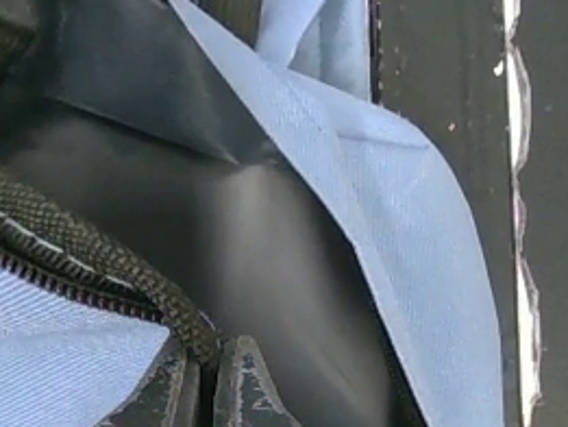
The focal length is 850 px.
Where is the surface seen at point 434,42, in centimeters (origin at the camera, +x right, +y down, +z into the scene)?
(7.2, -8.2, 41.8)

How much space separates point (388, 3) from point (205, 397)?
342mm

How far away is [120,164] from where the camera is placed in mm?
317

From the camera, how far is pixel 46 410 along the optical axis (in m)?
0.164

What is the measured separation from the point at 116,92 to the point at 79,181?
3.6 cm

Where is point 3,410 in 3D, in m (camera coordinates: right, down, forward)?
(-0.056, 0.039, 0.167)

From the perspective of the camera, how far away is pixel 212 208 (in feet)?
1.029

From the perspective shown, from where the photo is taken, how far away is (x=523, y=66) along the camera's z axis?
16.20 inches

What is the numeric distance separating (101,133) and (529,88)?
20.7 cm

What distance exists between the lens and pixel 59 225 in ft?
0.482

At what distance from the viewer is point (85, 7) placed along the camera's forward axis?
302mm

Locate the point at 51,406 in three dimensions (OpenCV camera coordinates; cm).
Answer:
(-4.6, 3.8, 16.4)

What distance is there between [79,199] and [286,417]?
22.4cm

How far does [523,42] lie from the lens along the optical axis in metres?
0.414

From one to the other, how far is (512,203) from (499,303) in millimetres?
47

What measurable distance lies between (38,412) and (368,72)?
0.944 ft

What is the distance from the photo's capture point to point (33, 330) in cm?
15.9

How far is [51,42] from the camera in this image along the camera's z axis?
0.314m
